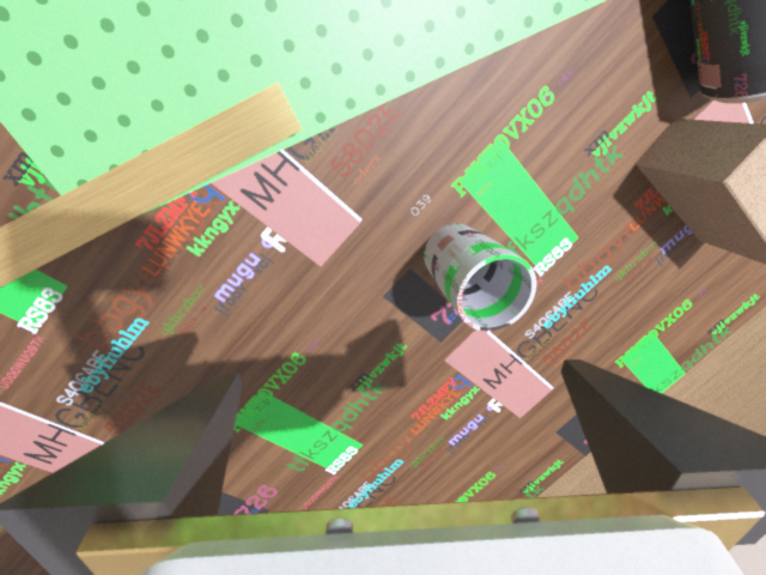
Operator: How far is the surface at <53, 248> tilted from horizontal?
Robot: 0°.
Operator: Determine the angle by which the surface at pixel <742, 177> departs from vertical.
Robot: 90°.
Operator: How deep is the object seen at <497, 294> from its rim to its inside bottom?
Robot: 1.7 inches.
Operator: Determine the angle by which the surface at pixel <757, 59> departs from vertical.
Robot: 28°.
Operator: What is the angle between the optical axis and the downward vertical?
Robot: 29°.
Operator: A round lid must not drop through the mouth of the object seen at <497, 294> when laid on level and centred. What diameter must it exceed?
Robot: 1.3 inches.
